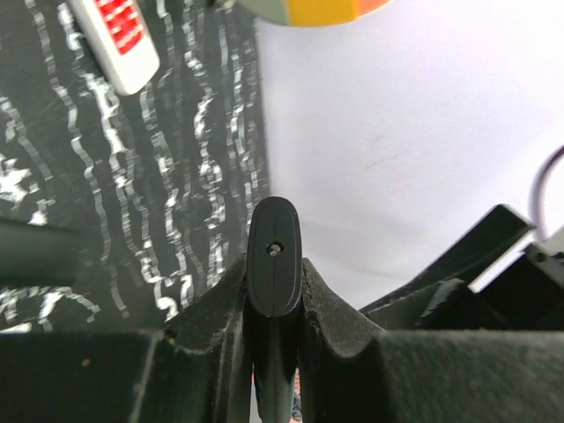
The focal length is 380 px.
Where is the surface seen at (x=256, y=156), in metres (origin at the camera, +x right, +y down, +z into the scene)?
(-0.045, -0.095, 0.660)

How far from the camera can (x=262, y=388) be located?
11.0cm

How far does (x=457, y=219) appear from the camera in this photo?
0.73 m

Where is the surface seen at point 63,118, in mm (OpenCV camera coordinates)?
(-152, -65, 263)

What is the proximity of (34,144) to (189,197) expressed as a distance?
0.680ft

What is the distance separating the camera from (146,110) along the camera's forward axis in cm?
35.5

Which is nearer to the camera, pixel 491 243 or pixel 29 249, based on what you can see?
pixel 491 243

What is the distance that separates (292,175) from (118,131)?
0.49 meters

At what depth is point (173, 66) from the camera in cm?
39.8

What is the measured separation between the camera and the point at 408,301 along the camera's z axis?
0.672 feet

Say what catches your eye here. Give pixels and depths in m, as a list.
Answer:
- remote (273, 256): 0.101 m

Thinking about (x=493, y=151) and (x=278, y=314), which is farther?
(x=493, y=151)

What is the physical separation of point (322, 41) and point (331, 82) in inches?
2.78

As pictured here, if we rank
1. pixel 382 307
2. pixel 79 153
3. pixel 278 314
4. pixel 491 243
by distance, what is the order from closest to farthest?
pixel 278 314 < pixel 382 307 < pixel 491 243 < pixel 79 153

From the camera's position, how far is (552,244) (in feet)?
0.73

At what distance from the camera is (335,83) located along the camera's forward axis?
2.272 feet

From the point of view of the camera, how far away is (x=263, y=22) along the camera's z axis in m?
0.67

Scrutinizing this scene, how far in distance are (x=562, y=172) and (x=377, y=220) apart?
0.32 metres
